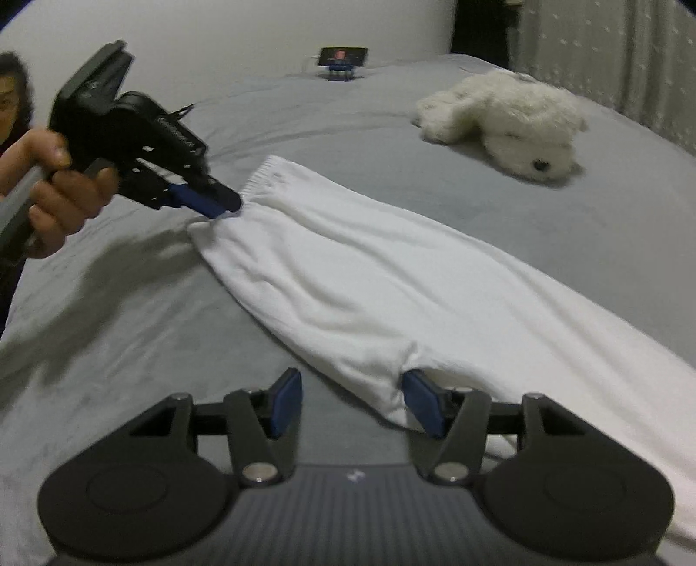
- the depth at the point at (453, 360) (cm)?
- It's 16.6 centimeters away.
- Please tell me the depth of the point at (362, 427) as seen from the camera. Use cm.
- The camera is 14.9 centimeters from the point at (362, 427).
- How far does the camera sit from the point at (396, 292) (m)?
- Close to 0.208 meters.
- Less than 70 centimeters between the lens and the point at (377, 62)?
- no
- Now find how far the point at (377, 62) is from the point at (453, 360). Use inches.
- My estimate is 53.7 inches.
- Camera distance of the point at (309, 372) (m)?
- 0.174 meters or so.
